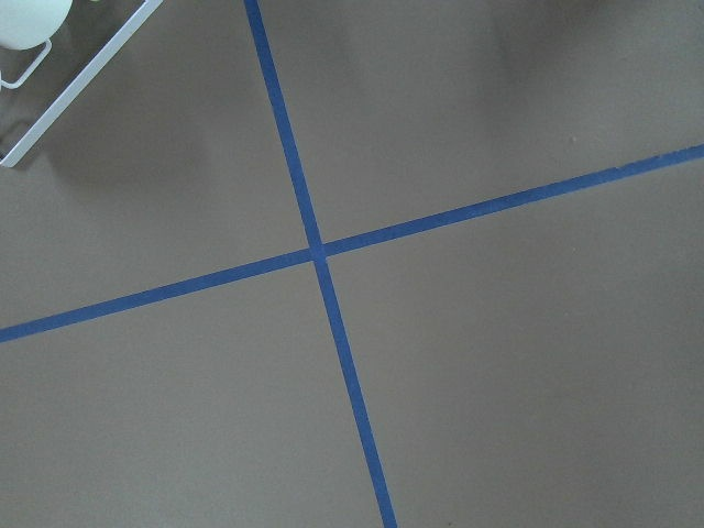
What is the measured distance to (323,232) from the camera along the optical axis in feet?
1.246

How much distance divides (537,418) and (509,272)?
114mm

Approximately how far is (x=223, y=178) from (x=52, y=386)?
0.203 meters

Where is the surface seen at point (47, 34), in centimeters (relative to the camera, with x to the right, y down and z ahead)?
(-17.2, -13.2, 28.8)

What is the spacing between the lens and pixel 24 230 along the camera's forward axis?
1.237ft

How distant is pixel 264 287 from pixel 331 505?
0.174 metres

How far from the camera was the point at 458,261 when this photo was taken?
1.253 ft

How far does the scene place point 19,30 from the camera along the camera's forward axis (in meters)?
0.277

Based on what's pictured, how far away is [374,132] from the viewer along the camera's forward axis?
0.377 meters

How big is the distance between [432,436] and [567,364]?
0.377 feet

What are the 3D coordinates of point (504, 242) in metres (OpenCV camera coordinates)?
(0.113, -0.018, 0.382)

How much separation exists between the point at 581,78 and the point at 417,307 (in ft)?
0.680

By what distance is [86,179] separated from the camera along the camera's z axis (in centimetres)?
37.6

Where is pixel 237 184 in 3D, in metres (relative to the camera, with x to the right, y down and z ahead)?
(-0.085, -0.061, 0.377)

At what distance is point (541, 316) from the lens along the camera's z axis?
0.385m

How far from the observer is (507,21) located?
0.374 m

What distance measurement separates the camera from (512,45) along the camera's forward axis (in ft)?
1.229

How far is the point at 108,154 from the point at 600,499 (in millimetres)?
453
